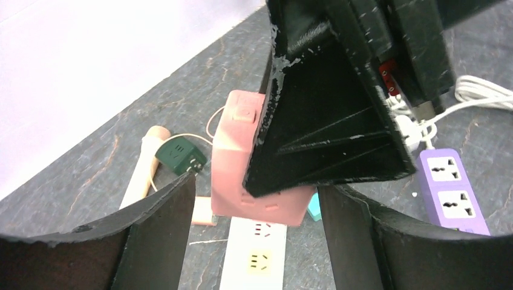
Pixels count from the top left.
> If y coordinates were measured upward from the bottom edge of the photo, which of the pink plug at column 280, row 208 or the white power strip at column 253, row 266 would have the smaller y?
the white power strip
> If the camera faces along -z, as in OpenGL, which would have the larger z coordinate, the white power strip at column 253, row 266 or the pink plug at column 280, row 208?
the pink plug
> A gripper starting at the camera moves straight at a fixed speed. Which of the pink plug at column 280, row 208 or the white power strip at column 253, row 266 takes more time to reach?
the white power strip
